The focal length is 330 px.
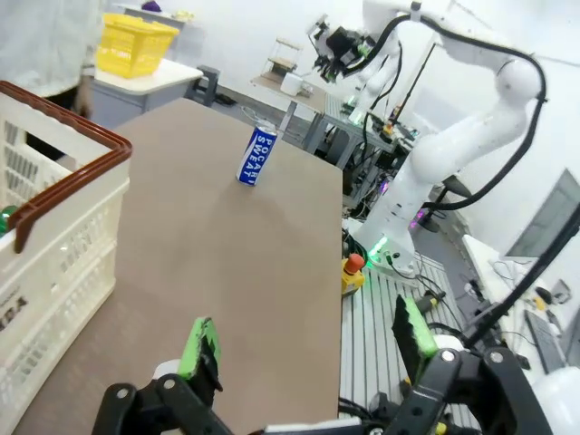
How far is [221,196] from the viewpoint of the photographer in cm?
65.3

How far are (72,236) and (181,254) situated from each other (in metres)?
0.254

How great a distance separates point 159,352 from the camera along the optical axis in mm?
344

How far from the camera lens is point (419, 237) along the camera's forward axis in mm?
2999

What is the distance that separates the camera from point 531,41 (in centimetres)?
310.0

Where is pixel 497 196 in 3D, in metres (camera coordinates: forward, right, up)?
(3.075, 2.252, 0.287)

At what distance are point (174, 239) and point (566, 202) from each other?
3.504 feet

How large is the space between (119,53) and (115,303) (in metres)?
0.940

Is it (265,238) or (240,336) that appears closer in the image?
(240,336)

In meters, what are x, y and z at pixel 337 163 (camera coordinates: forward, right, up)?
(2.727, 0.394, 0.499)

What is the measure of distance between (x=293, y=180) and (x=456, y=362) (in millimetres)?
765

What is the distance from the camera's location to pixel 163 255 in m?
0.466

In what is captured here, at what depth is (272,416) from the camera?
0.339m

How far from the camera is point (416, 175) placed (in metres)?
0.811

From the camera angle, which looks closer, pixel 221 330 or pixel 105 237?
pixel 105 237

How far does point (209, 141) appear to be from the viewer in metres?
0.824

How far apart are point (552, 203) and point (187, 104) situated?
117.1 cm

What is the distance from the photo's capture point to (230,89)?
3.987m

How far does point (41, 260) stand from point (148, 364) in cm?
18.8

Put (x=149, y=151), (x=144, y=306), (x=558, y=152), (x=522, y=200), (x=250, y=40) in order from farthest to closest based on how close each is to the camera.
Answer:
(x=250, y=40)
(x=522, y=200)
(x=558, y=152)
(x=149, y=151)
(x=144, y=306)

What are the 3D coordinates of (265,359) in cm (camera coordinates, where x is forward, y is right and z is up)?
(40.1, -3.2, -17.8)

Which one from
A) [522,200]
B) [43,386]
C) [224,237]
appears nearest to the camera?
[43,386]

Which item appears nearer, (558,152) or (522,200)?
(558,152)
